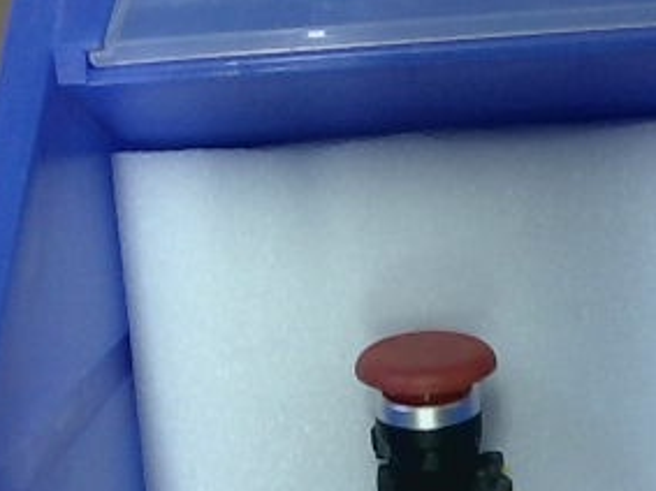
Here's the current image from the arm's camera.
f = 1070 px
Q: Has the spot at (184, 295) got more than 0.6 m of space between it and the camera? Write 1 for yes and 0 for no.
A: 0
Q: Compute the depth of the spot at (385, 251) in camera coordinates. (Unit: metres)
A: ~0.301 m
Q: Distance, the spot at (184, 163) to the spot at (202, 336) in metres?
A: ~0.049 m
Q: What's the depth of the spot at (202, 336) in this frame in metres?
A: ~0.306 m
